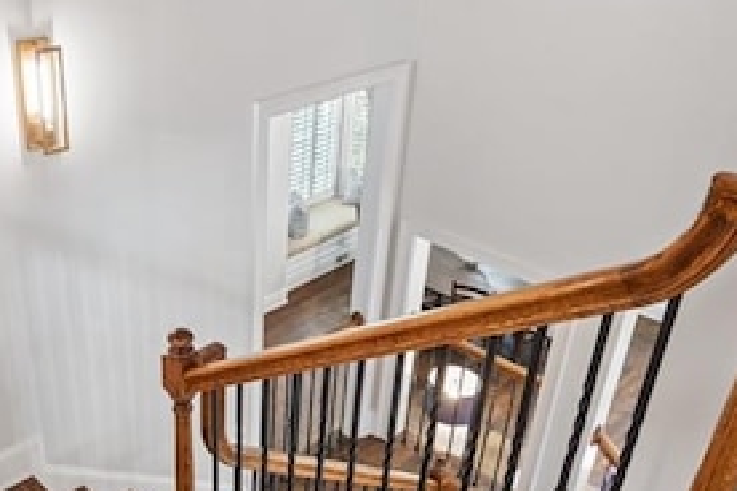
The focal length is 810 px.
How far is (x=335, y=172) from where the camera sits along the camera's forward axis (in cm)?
759

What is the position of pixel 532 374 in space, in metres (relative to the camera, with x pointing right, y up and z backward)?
(0.24, -0.20, -1.29)

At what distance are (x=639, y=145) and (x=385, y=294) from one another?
1.80 m

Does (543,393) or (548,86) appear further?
(543,393)

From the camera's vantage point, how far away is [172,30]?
315cm

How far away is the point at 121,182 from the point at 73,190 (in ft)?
0.75

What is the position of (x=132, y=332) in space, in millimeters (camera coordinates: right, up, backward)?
(-1079, -394, -3558)

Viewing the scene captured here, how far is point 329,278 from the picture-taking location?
7.47m

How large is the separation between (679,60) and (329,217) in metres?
4.10

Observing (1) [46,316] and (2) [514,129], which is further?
(2) [514,129]

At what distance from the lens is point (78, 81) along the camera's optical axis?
113 inches

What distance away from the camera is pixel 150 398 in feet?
12.6

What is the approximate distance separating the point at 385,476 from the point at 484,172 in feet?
8.38

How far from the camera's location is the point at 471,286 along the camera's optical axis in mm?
7655

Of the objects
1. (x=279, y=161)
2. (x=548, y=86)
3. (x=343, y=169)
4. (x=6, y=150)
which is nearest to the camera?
(x=6, y=150)

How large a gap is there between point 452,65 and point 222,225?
1.48m

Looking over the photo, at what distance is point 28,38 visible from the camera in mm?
2633

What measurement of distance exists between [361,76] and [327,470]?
2.31 m

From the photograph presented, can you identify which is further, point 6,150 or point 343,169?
point 343,169

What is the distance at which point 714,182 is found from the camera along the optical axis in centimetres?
114

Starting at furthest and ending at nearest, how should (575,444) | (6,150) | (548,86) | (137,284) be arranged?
(548,86), (137,284), (6,150), (575,444)

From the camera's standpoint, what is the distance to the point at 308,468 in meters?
2.52

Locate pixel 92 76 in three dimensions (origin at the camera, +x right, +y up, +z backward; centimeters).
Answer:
(-102, 63, -290)
